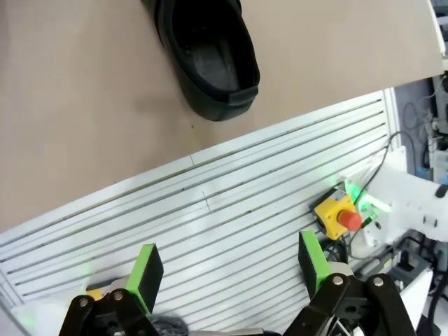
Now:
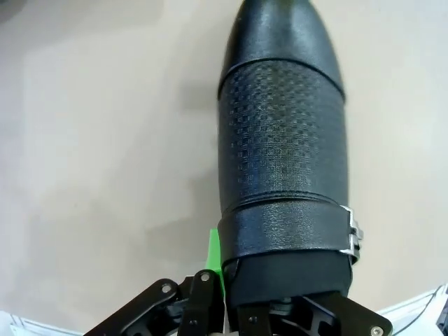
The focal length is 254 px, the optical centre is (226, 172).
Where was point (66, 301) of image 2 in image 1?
[43, 170]
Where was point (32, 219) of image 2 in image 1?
[13, 102]
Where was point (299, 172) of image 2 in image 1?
out of view
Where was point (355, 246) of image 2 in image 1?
on the gripper
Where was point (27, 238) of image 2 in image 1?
[9, 122]
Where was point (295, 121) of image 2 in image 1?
out of view
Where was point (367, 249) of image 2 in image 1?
[261, 49]
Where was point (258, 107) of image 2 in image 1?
out of view
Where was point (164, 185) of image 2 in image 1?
[103, 34]
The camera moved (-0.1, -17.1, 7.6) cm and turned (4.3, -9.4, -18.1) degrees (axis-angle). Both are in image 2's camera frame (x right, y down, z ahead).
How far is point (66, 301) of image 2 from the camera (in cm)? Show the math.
Same point in image 1: (43, 170)
Lens distortion: too large to triangulate
Depth ≈ 19.4 cm
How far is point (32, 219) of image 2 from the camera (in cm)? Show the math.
Same point in image 1: (13, 102)
Lens distortion: too large to triangulate
Depth ≈ 17.5 cm
